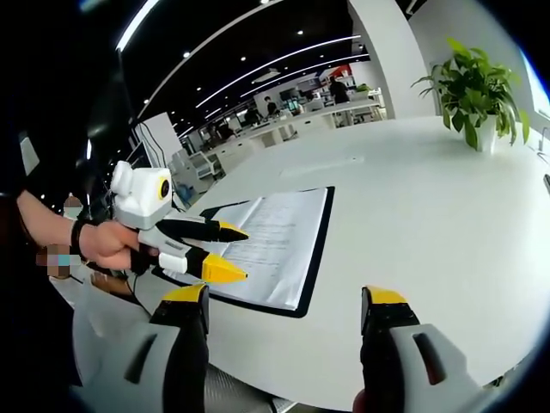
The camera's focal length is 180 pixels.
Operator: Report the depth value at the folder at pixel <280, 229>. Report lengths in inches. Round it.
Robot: 14 in.
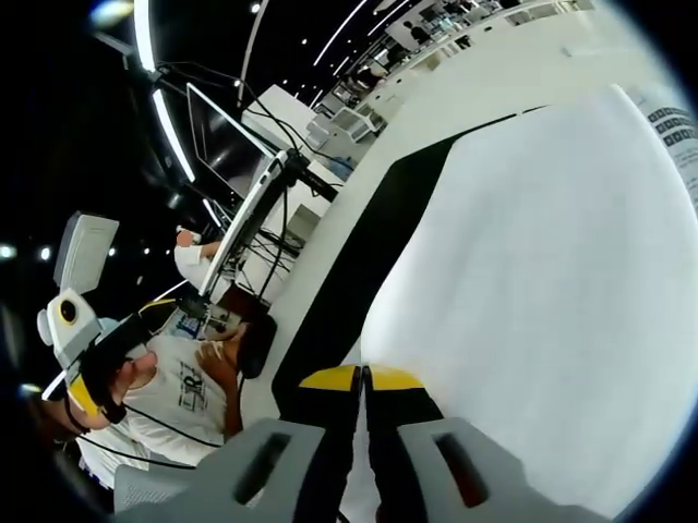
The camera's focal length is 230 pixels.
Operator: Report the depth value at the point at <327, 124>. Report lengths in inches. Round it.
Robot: 117 in.
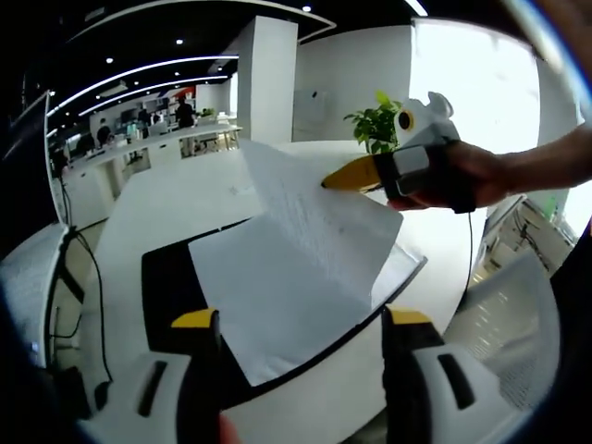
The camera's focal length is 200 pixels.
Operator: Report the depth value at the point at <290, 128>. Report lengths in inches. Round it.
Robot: 116 in.
